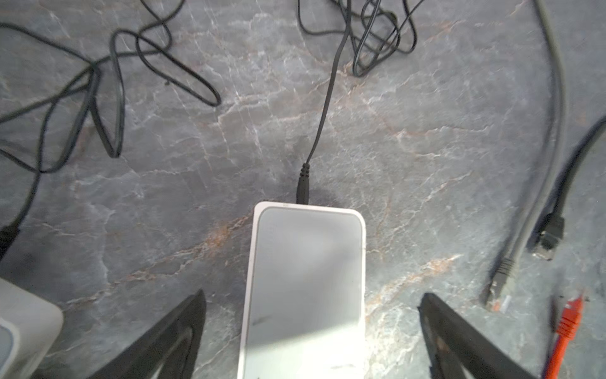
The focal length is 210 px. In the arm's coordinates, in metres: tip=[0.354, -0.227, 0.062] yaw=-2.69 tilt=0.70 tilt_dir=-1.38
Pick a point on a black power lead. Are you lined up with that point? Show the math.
Black power lead: pixel (89, 75)
Spot straight below the gripper: (293, 293)
Error right in the picture ≈ -0.128 m
Error up in the picture ≈ 0.122 m
Picture right, in the arm's axes = (cos(yaw), sin(yaw)) = (cos(-2.69), sin(-2.69)) = (-0.900, -0.436)
Picture up, in the arm's axes = (-sin(yaw), cos(yaw)) = (0.436, -0.900)
Move = error right · picture right + error up · picture up = -0.128 · (-0.900, -0.436) + 0.122 · (0.436, -0.900) = (0.168, -0.054) m
New position = tip + move = (0.354, -0.227) + (0.168, -0.054) = (0.522, -0.281) m
Distance to move = √(0.168² + (-0.054)²) = 0.176 m
Lined up (within 0.02 m)? 0.176 ≥ 0.02, so no
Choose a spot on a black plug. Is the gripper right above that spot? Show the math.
Black plug: pixel (552, 229)
Spot straight below the gripper: (293, 293)
Error right in the picture ≈ 0.229 m
Error up in the picture ≈ 0.034 m
Picture right, in the arm's axes = (cos(yaw), sin(yaw)) = (cos(-2.69), sin(-2.69)) = (-0.900, -0.436)
Picture up, in the arm's axes = (-sin(yaw), cos(yaw)) = (0.436, -0.900)
Move = error right · picture right + error up · picture up = 0.229 · (-0.900, -0.436) + 0.034 · (0.436, -0.900) = (-0.191, -0.130) m
New position = tip + move = (0.354, -0.227) + (-0.191, -0.130) = (0.163, -0.357) m
Distance to move = √((-0.191)² + (-0.130)²) = 0.231 m
Lined up (within 0.02 m)? 0.231 ≥ 0.02, so no
